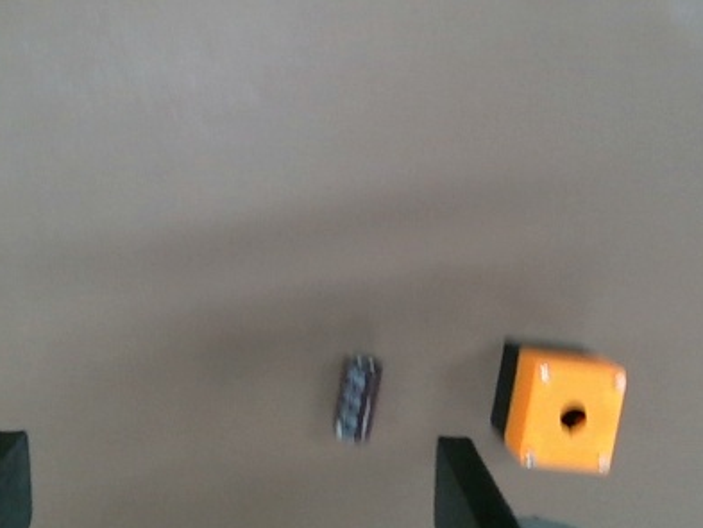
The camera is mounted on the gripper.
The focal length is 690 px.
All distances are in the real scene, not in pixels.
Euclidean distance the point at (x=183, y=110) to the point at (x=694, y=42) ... 16.3 in.
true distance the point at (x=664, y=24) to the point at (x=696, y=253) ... 7.5 in.
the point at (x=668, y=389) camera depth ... 24.8 in.
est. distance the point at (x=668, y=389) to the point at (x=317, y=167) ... 14.2 in.
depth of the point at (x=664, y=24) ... 22.1 in.
